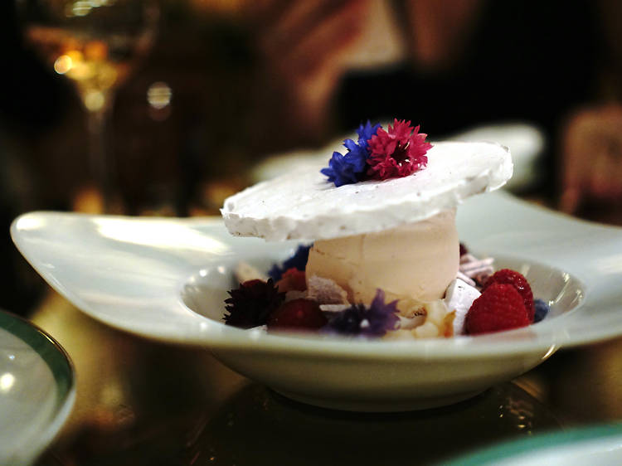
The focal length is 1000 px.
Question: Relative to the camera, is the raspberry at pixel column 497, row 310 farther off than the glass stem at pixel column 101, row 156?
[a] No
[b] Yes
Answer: [a] No

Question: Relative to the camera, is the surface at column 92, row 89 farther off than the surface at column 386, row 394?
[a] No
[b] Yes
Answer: [b] Yes

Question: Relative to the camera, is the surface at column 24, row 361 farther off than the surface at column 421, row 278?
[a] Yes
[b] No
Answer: [b] No

